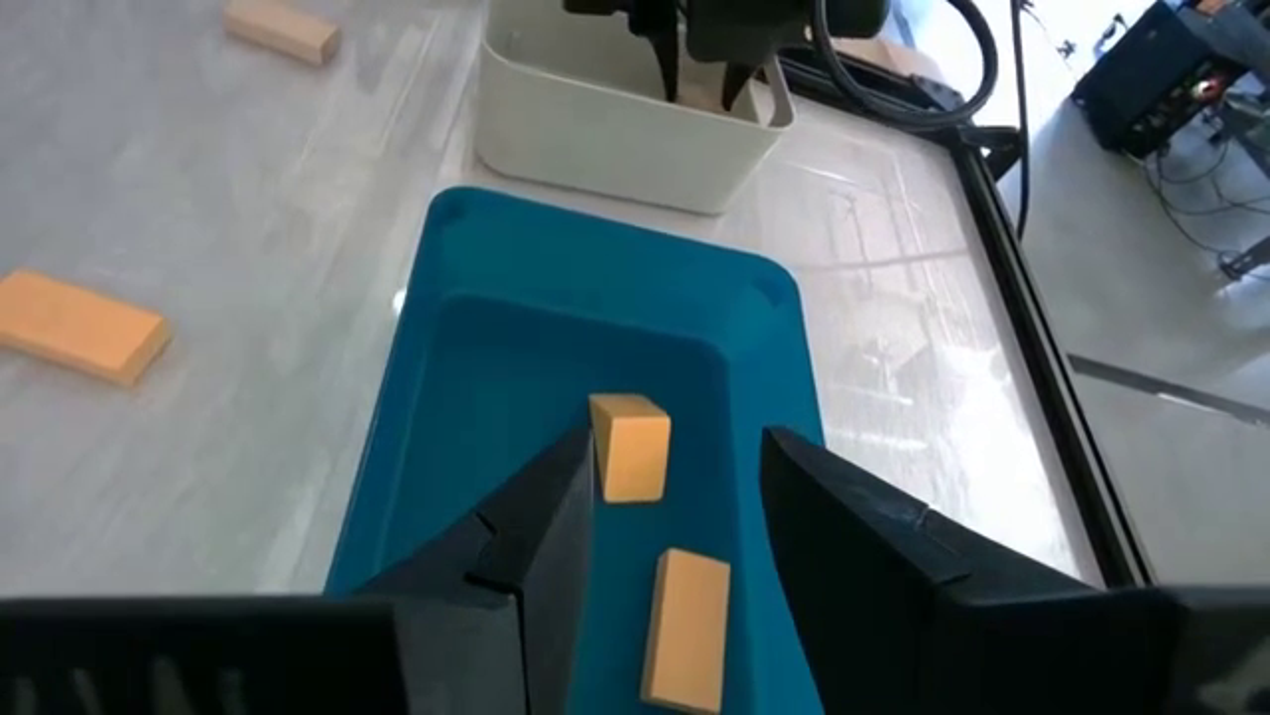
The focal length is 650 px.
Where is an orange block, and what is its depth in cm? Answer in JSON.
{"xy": [72, 326], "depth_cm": 26.0}
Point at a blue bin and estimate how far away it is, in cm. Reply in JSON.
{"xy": [570, 304], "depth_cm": 35.5}
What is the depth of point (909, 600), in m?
0.064
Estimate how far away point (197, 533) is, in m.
0.246
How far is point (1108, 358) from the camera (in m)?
2.016
